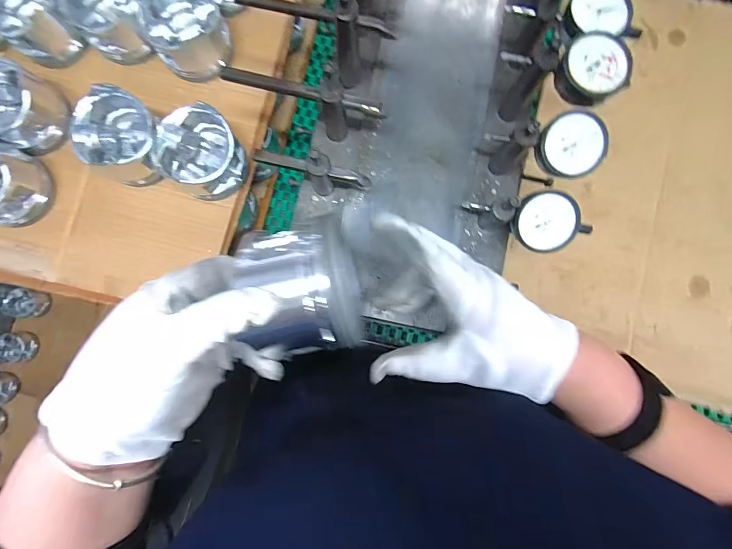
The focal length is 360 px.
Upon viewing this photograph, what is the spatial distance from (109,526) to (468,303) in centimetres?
24.3

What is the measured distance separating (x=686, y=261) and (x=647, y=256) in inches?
2.22

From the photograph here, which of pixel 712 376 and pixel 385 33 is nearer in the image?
pixel 385 33

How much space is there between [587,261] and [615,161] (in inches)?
6.52

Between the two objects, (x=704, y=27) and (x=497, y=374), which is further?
(x=704, y=27)

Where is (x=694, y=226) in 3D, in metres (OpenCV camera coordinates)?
(0.480, -0.070, 0.530)

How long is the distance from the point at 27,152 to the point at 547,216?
1.888ft

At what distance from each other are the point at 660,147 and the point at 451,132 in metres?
0.406

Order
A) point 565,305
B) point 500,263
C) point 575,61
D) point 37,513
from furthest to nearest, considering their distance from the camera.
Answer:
point 565,305 → point 500,263 → point 575,61 → point 37,513

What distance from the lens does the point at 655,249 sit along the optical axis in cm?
52.7

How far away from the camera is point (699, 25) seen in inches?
21.65

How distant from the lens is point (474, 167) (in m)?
0.374

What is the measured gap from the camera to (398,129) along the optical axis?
0.375m

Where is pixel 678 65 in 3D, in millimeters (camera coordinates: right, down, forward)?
(471, -315, 547)

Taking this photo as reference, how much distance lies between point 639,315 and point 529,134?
37.6 cm

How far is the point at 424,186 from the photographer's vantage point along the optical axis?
36.9cm

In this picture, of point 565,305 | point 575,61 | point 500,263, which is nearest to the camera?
point 575,61

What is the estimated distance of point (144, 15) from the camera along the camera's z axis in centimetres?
39.9

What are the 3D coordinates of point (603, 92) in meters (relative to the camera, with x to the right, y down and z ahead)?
(0.192, -0.147, 0.293)

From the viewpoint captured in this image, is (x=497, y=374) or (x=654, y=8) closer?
(x=497, y=374)

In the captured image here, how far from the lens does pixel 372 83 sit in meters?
0.382

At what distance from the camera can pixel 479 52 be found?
0.386 m

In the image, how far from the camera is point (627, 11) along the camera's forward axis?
0.317 m
